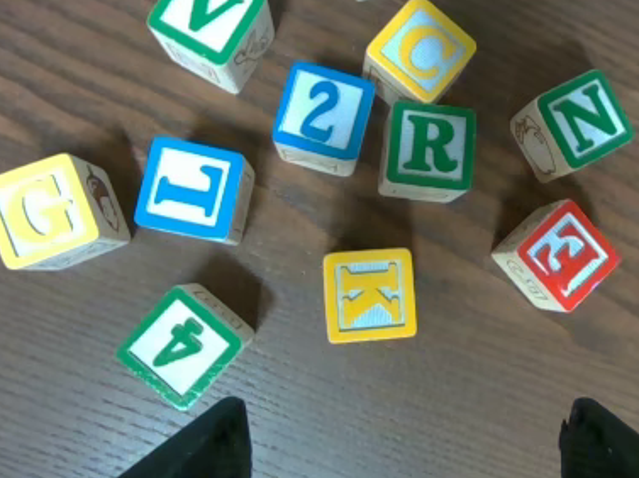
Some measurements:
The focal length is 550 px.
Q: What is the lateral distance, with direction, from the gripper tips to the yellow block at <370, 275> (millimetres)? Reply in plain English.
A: In the left-right direction, the yellow block at <370, 275> is displaced from the claw by 10 millimetres to the left.
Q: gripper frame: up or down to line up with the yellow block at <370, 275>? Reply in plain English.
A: To aim directly at the yellow block at <370, 275>, the end effector must shift, in its own frame, down.
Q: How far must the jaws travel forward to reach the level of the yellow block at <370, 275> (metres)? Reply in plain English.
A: In the gripper's forward direction, the gap from the tips to the yellow block at <370, 275> measures 0.090 metres.
